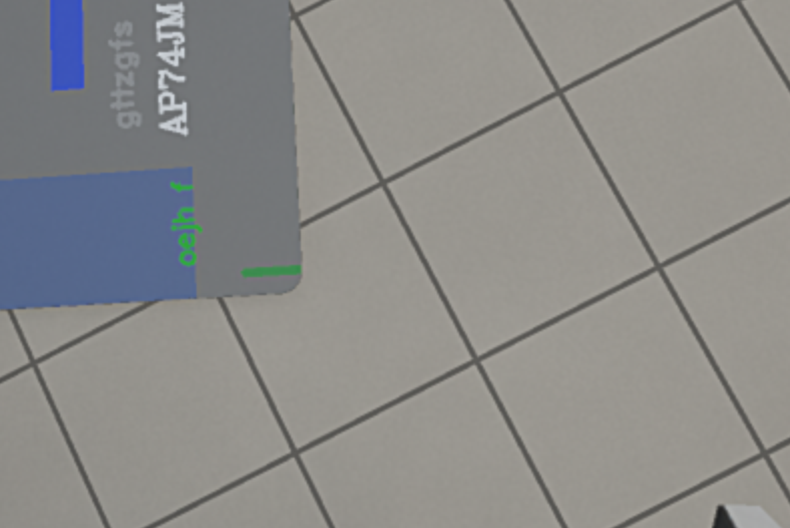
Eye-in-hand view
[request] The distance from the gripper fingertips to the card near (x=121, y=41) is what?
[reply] 96 millimetres
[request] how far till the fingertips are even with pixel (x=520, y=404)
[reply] 54 millimetres
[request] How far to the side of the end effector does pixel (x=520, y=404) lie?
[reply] Right 32 millimetres
